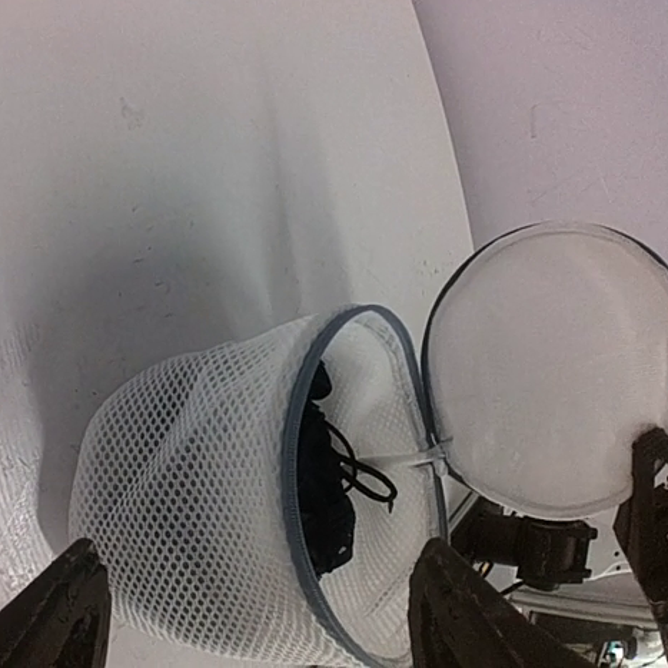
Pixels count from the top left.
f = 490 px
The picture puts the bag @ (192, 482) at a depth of 6.0 inches.
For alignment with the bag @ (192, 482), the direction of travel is left.
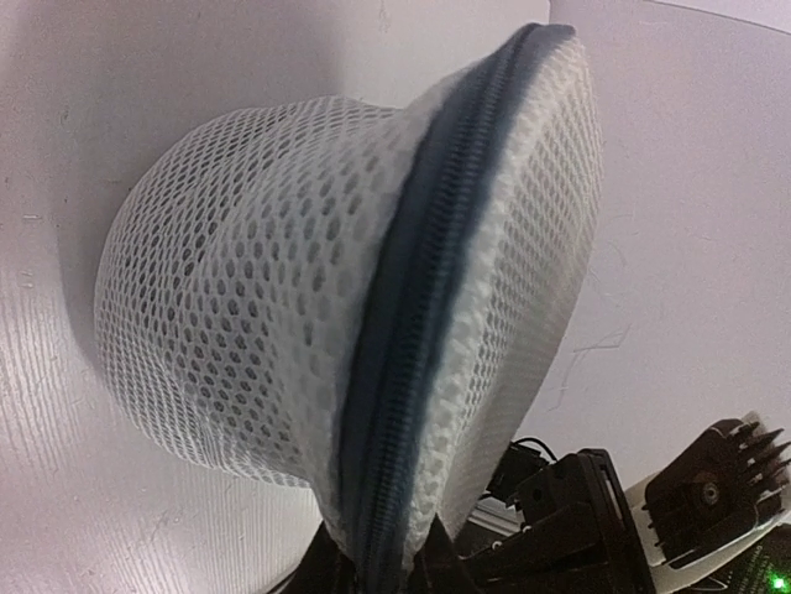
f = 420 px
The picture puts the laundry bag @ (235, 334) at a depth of 3.2 inches.
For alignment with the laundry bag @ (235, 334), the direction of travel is left.
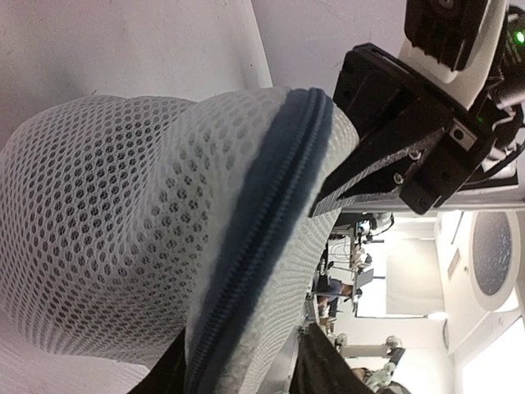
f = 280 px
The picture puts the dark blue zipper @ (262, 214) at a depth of 2.5 inches.
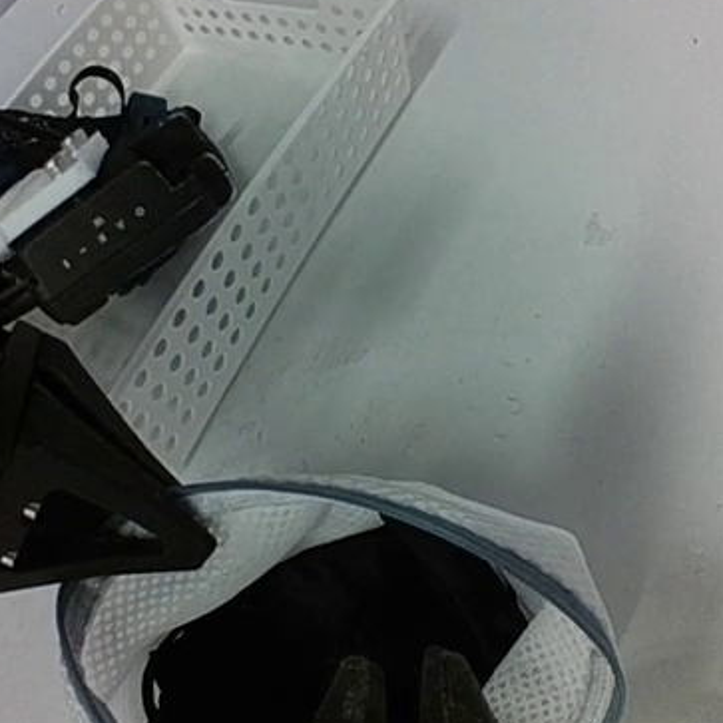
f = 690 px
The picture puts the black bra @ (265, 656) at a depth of 9.2 inches.
